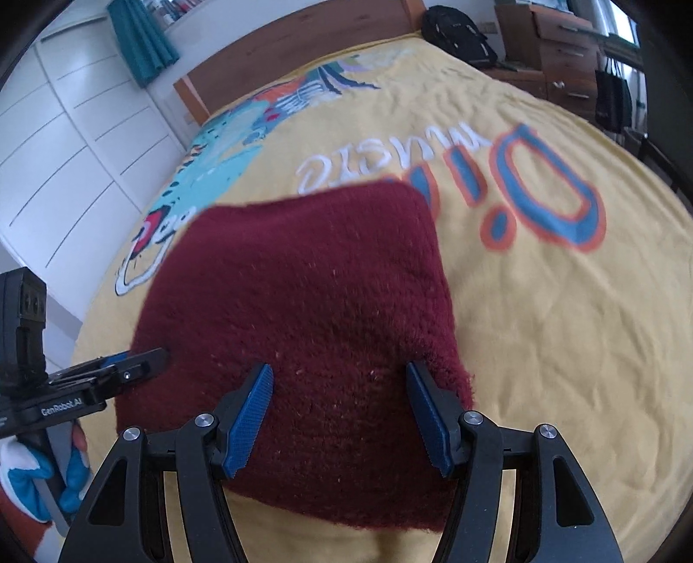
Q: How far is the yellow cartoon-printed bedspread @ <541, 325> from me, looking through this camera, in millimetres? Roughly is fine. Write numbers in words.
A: one hundred thirty-three millimetres
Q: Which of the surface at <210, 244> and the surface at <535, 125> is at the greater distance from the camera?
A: the surface at <535, 125>
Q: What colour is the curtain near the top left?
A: The curtain is teal.
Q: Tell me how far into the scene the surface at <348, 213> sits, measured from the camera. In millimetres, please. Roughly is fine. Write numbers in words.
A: one hundred seventy-four millimetres
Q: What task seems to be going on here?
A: Someone seems to be using hand-held grippers to handle or fold a cloth on a bed.
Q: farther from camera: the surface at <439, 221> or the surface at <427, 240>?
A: the surface at <439, 221>
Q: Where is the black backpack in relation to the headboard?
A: The black backpack is next to the right end of the headboard.
